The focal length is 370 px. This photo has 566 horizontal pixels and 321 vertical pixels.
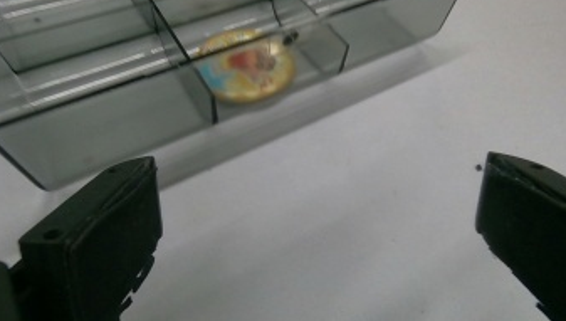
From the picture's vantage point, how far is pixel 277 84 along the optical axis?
139 millimetres

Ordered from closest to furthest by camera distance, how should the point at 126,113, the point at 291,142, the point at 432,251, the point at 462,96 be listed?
the point at 126,113 < the point at 432,251 < the point at 291,142 < the point at 462,96

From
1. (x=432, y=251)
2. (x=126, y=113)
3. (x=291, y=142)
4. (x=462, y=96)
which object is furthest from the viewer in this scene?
(x=462, y=96)

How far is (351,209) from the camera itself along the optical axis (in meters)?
0.14

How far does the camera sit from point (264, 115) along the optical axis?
0.16m

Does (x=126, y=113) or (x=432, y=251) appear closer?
(x=126, y=113)

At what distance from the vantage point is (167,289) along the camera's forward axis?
0.379 feet

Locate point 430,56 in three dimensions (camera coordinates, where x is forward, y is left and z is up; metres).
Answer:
(0.185, -0.076, 0.053)

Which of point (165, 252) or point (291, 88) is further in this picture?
point (291, 88)

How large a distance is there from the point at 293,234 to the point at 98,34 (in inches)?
4.57

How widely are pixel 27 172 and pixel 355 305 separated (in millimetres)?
108

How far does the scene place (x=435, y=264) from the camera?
126 mm

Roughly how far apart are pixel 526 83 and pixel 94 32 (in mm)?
203

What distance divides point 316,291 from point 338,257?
14mm

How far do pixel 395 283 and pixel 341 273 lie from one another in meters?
0.02

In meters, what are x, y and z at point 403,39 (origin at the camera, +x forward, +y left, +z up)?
(0.164, -0.055, 0.055)

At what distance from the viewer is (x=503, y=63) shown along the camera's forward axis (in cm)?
18.7

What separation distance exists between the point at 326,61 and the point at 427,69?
0.07 m

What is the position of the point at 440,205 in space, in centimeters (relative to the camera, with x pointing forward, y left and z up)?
(13.9, -6.0, -1.7)

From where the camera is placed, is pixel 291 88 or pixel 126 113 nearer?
pixel 126 113

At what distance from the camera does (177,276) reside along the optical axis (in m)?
0.12

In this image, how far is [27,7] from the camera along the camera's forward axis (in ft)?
0.57

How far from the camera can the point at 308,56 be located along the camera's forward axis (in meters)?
0.13
